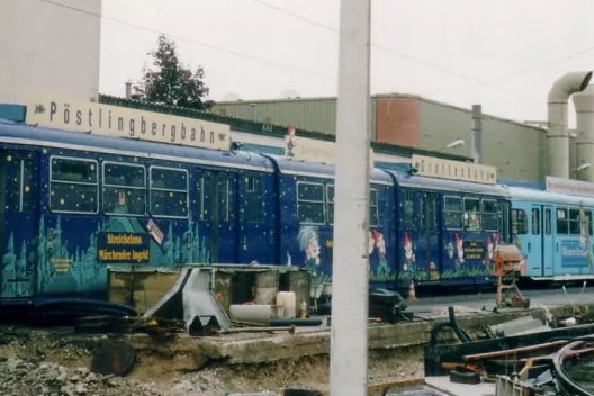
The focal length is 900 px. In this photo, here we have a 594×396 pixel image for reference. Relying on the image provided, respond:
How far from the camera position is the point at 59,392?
7052 millimetres

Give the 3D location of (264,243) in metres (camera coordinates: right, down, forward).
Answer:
(-0.66, 0.93, 18.41)

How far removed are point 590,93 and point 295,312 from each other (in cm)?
3756

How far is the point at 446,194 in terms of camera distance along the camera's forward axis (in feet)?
84.4

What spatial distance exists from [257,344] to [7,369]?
4.92 m

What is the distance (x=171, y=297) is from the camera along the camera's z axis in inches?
510

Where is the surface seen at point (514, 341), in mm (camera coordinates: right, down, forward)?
(3910, 2570, 16336)

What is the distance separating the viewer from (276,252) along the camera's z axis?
1872 cm

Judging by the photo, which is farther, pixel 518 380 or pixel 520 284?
pixel 520 284

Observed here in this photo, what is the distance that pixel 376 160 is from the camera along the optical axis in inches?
1096

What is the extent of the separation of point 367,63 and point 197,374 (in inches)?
203

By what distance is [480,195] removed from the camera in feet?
90.2

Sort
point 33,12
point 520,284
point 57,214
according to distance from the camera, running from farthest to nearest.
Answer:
point 520,284 > point 33,12 > point 57,214

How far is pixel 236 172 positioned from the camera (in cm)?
1777

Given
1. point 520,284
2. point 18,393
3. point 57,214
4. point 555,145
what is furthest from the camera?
point 555,145

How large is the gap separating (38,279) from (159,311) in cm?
215

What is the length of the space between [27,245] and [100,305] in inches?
56.7

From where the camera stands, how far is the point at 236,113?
45082 mm

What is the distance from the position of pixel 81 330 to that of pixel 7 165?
9.24 feet

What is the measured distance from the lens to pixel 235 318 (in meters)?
14.3

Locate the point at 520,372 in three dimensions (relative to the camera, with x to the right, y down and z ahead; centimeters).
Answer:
(348, 272, 1422)

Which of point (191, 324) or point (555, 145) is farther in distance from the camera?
point (555, 145)
